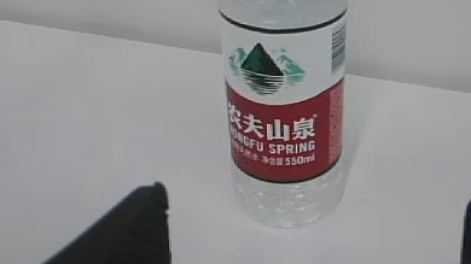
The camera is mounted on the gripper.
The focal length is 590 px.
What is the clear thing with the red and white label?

A plastic water bottle

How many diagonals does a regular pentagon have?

A regular pentagon has five diagonals.

so is the bottle at x=284, y=58 left of the tool tip or what
(yes/no)

Yes.

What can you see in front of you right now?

I see a water bottle with a red and white label on a white surface, and dark gripper parts at the edges.

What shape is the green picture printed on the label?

A pointed mountain peak

